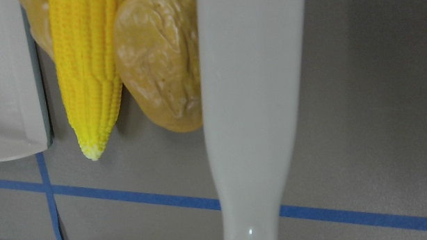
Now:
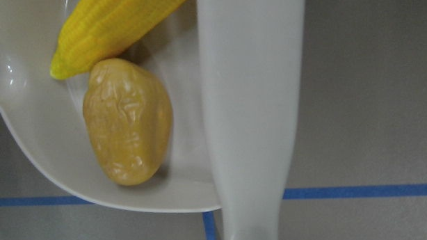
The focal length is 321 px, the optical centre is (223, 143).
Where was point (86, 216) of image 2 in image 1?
out of view
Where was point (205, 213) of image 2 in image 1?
[49, 203]
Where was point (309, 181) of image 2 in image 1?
[125, 184]
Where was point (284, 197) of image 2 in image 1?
[107, 196]
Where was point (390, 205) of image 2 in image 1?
[189, 214]
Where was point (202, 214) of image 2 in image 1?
[47, 204]
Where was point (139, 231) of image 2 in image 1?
[2, 212]
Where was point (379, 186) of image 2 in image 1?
[178, 195]
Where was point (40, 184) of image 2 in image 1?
out of view
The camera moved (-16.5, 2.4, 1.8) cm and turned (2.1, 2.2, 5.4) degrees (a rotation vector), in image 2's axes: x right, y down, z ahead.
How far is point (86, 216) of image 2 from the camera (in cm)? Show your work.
Match in image 1: out of view, so can't triangulate
Depth ≈ 33.7 cm
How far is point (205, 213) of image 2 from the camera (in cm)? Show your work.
Match in image 1: (49, 203)
Lens distortion: small
Corrected for the turn = (49, 203) rotated by (-2.1, -2.2, -5.4) degrees = (38, 234)
Parallax in x = 38 - 205 = -167 px
Pixels from centre = 38 - 223 = -185 px
Depth = (focal length * move right - pixels from centre * move ahead) / parallax = (321 * (-16.5) - (-185) * 1.8) / (-167) = (-5296.5 - (-333)) / (-167) = -4963.5 / (-167) = 29.7 cm
